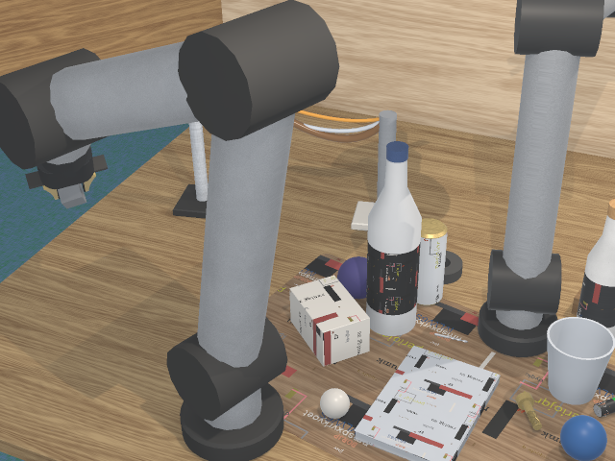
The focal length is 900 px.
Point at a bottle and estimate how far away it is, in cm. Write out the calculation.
Pixel: (393, 250)
Endpoints: (368, 237), (420, 239)
Size in the image = sqrt((420 - 368)^2 + (239 - 237)^2) = 52 px
Actual size ≈ 7.3 cm
Depth = focal length * actual size / size in the image = 900 * 7.3 / 52 = 126.3 cm
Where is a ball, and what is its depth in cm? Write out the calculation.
Pixel: (583, 438)
Endpoints: (560, 437), (606, 437)
Size in the image = 606 - 560 = 46 px
Actual size ≈ 5.5 cm
Depth = focal length * actual size / size in the image = 900 * 5.5 / 46 = 107.6 cm
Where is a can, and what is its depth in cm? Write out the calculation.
Pixel: (431, 261)
Endpoints: (430, 304), (434, 219)
Size in the image = sqrt((434 - 430)^2 + (304 - 219)^2) = 85 px
Actual size ≈ 13.8 cm
Depth = focal length * actual size / size in the image = 900 * 13.8 / 85 = 146.1 cm
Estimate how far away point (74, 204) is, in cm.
126.7
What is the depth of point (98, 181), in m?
3.282
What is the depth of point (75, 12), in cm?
362.2
